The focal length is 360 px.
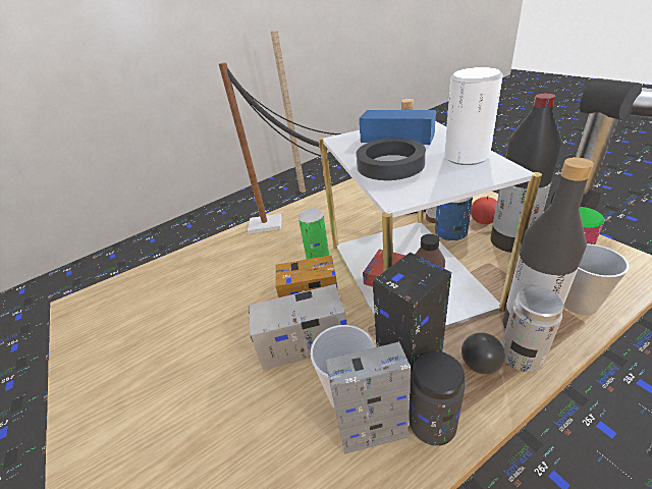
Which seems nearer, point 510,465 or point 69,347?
point 69,347

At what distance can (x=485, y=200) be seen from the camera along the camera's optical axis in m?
0.83

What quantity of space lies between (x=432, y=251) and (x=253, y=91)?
2.47 m

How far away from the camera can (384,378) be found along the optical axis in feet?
1.31

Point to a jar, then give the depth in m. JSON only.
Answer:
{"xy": [436, 397], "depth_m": 0.414}

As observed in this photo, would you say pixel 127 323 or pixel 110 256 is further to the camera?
pixel 110 256

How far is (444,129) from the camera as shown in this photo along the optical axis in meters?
0.66

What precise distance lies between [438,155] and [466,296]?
27.4 centimetres

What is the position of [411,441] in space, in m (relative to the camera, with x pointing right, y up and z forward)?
(0.116, -0.269, 0.490)

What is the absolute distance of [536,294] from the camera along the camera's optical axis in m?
0.50

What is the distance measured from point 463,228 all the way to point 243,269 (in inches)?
20.01

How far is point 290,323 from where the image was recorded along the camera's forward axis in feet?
1.85

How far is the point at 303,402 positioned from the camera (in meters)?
0.55

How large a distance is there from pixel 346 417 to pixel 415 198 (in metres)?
0.29

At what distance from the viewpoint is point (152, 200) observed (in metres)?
2.53

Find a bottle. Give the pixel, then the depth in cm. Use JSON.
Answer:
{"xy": [535, 156], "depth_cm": 64.1}

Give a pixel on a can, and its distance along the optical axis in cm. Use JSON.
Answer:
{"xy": [453, 219], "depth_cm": 78.8}

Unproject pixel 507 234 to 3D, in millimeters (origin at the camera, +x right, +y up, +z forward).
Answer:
(381, 20, 753)

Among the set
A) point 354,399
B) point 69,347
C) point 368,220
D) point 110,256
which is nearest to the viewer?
point 354,399

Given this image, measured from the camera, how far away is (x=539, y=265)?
0.50 meters
